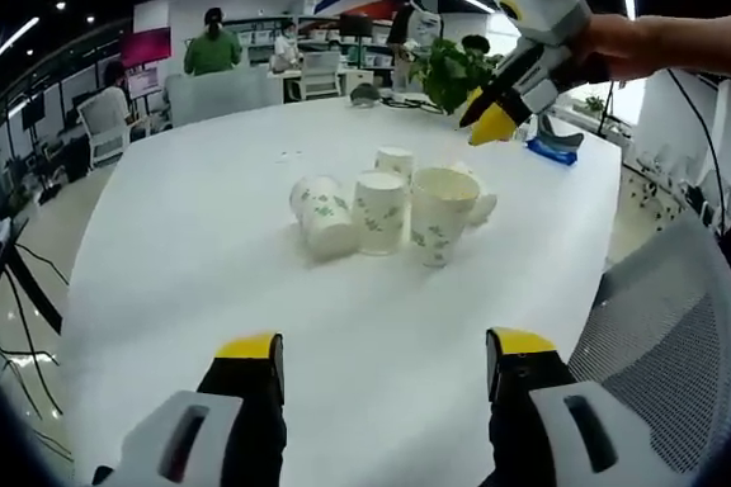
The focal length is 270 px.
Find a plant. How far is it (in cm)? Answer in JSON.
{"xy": [449, 71], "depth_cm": 71.7}
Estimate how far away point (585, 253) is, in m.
0.336
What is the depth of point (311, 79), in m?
2.636
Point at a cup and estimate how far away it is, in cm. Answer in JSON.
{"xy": [439, 211], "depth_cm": 25.9}
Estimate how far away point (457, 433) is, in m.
0.147
